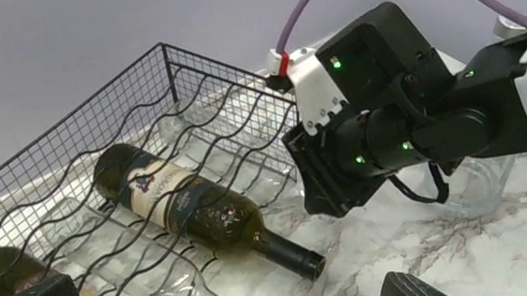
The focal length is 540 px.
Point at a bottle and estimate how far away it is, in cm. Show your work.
Pixel: (137, 180)
Opposite edges: (197, 242), (223, 187)
Apparent size = √((223 − 197)² + (242 − 187)²) = 61 px
Real size ≈ 6.7 cm
Depth = focal length × real size ÷ apparent size = 540 × 6.7 ÷ 61 = 59.3 cm
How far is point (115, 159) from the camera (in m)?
0.633
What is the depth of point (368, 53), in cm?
39.2
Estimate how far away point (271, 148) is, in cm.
73.7
